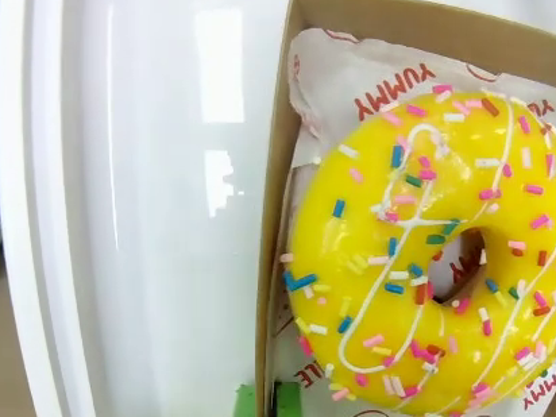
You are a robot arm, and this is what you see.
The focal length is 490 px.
(1) Please report the distance between the lens and the spot at (x=35, y=323). Measure in inches.
Solution: 4.8 inches
(2) is the spot at (x=305, y=286) nearer to camera compared to the spot at (x=269, y=373)
(Y/N)
Solution: Y
(3) Which is closer to the camera if you compare the spot at (x=128, y=27) and the spot at (x=485, y=159)?
Solution: The spot at (x=485, y=159)
(4) Determine whether the spot at (x=509, y=122) is positioned at a distance of less than 2 inches from the camera. (Y/N)
Solution: N
